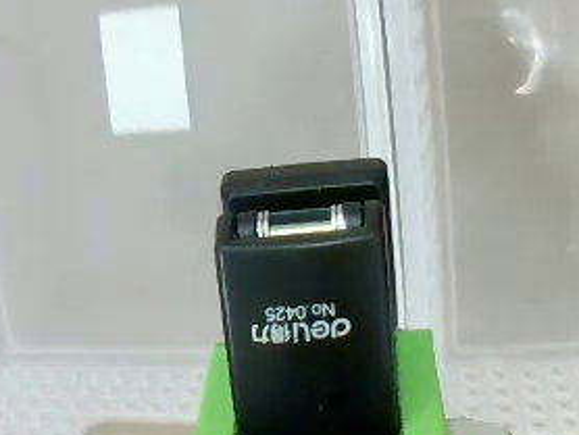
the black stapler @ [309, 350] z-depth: 121mm
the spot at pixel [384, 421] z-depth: 122mm
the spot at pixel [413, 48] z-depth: 257mm
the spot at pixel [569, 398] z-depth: 277mm
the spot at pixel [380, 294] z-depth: 120mm
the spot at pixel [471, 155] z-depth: 293mm
